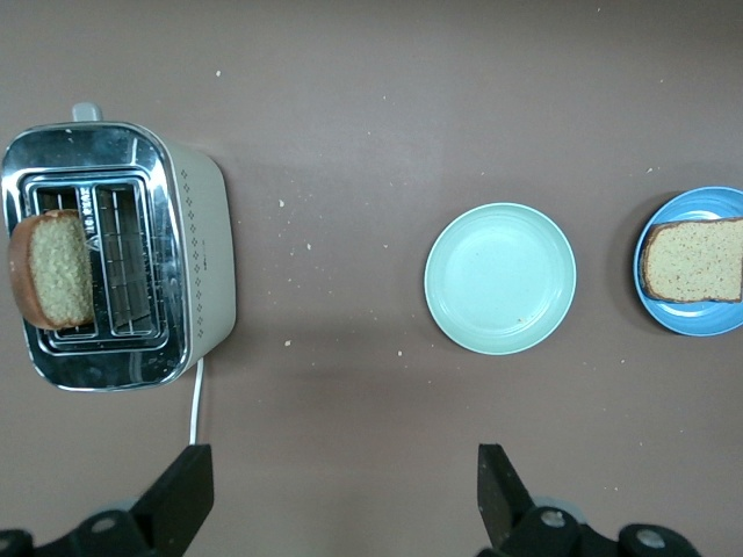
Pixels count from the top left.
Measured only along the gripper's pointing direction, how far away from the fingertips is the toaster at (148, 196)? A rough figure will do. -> 25 cm
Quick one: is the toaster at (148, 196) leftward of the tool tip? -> yes
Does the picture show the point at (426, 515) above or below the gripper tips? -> below
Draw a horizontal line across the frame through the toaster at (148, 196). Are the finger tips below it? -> yes
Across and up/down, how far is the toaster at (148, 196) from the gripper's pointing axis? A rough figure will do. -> 19 cm left, 12 cm up
